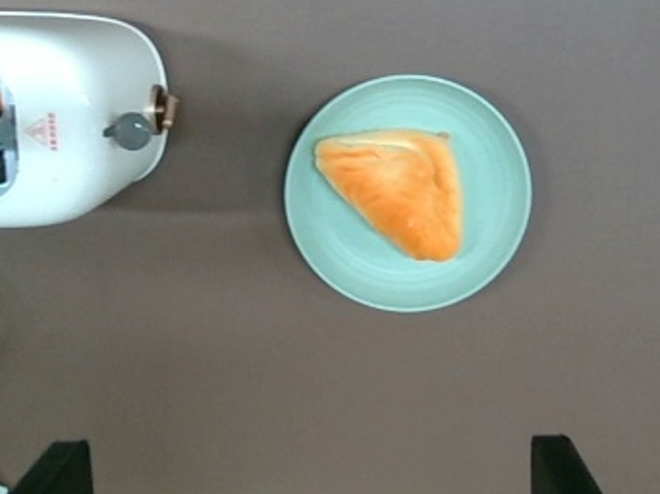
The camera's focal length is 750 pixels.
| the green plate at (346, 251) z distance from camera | 630 mm. |
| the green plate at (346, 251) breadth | 198 mm. |
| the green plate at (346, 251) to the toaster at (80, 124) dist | 255 mm. |
